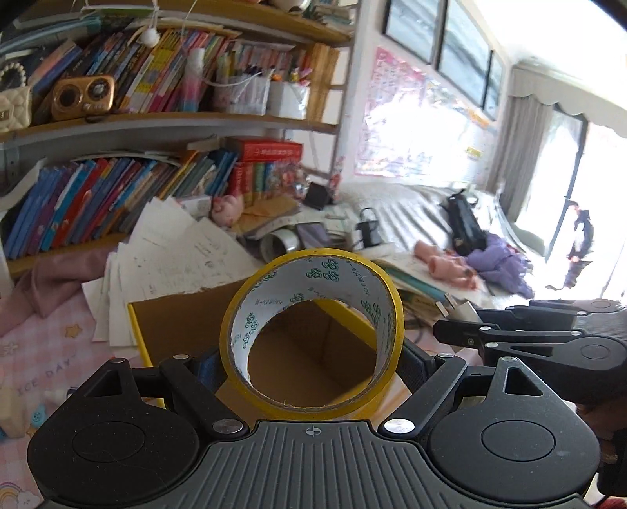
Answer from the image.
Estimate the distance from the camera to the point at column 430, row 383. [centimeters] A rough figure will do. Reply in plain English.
The point at column 430, row 383 sits about 8 cm away.

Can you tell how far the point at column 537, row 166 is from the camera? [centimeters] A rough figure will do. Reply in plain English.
That's 256 cm.

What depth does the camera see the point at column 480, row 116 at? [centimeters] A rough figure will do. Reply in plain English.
210 cm or so.

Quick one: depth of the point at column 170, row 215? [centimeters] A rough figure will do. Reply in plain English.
59 cm or so.

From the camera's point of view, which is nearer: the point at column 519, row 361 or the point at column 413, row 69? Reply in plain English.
That's the point at column 519, row 361.

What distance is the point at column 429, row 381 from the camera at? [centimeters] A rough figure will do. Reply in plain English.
Close to 8 cm.

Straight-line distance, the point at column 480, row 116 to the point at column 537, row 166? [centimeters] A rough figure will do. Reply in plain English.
~121 cm

